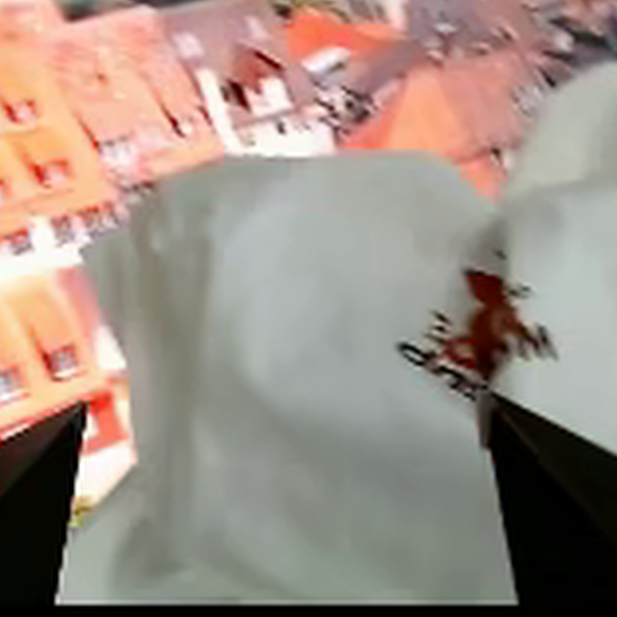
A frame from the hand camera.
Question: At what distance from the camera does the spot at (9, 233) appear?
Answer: about 0.409 metres

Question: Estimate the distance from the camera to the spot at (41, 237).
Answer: about 0.411 metres

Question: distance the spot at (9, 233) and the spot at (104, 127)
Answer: about 0.066 metres

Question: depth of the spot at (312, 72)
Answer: about 0.457 metres

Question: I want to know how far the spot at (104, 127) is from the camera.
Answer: about 0.428 metres

